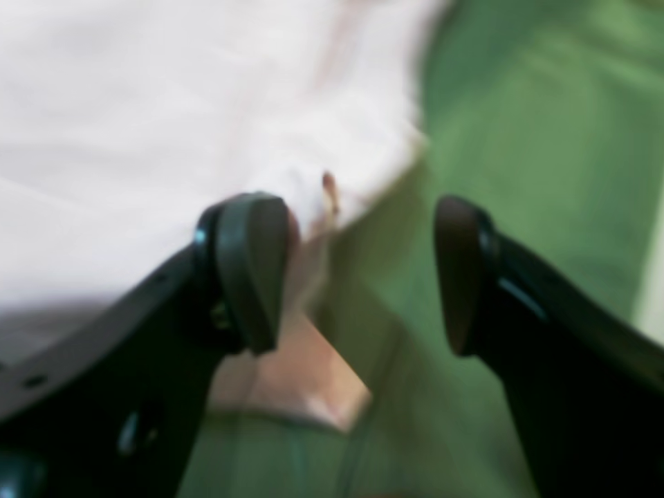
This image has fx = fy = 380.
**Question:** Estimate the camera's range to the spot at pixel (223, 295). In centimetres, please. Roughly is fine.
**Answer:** 9cm.

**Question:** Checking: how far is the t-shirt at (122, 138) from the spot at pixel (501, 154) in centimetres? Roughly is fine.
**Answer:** 24cm.

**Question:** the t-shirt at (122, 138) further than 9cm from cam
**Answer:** Yes.

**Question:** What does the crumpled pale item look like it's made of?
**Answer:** It looks like soft fabric.

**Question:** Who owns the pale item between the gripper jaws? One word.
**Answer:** Unknown

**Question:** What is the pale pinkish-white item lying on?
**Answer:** It's lying on a green surface.

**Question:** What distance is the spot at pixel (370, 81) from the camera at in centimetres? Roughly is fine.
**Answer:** 25cm.

